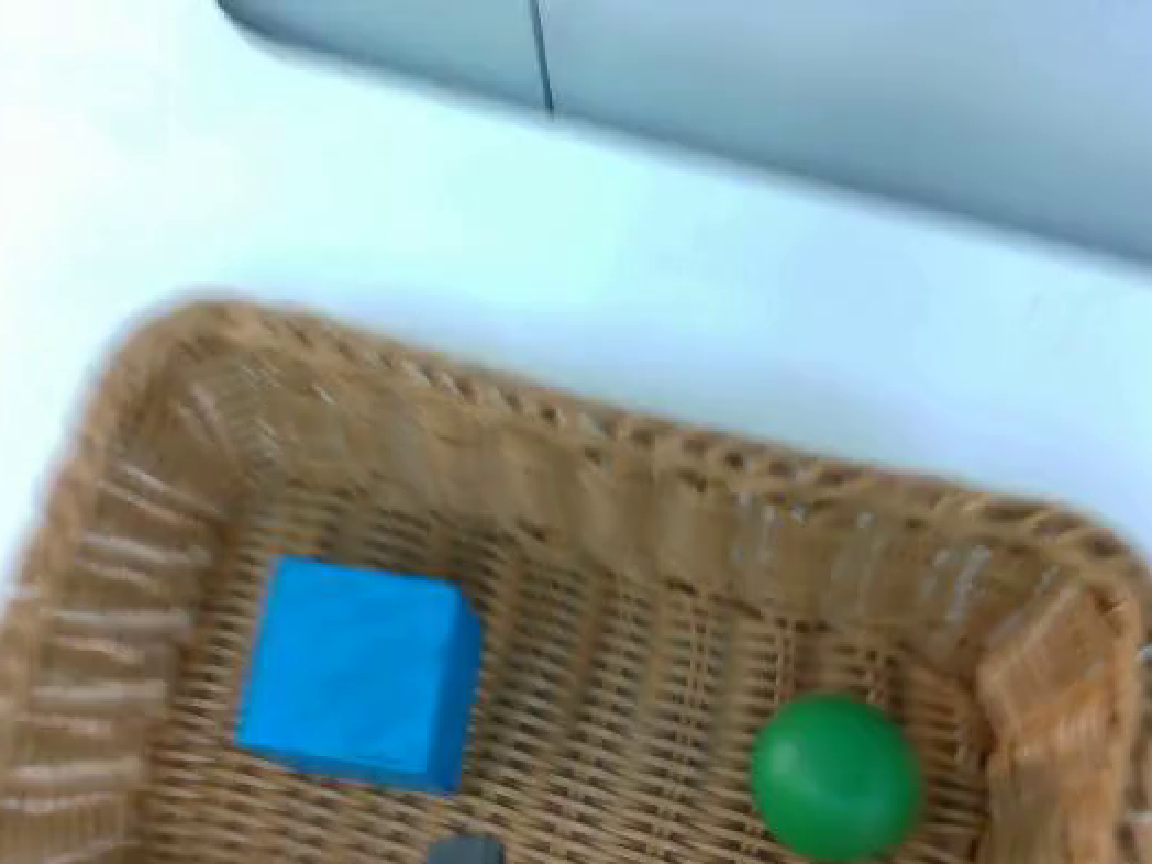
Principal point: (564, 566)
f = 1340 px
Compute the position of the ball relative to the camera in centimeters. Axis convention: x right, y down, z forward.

(7.0, 5.6, 34.2)

